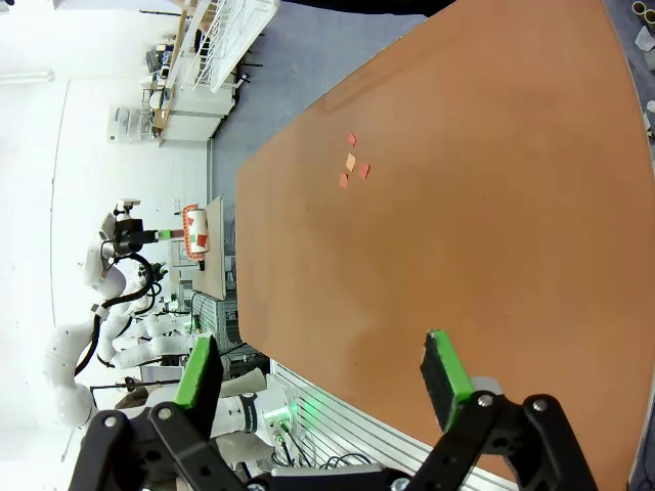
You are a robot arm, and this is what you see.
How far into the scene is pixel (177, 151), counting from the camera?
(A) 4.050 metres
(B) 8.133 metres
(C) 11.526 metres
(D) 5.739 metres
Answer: A
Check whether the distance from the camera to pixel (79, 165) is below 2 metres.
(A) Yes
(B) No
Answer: B
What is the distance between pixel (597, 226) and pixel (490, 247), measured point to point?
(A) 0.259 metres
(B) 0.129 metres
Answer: B
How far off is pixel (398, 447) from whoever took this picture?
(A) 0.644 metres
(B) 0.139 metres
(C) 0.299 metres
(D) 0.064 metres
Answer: A
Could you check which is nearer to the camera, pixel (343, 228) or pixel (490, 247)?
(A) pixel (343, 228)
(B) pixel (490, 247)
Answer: B
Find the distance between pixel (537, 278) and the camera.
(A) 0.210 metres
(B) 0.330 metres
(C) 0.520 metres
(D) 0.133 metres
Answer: B
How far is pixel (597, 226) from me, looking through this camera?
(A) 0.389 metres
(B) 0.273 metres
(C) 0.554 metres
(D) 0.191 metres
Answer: B
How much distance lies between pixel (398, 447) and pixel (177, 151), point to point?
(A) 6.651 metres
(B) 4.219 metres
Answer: B
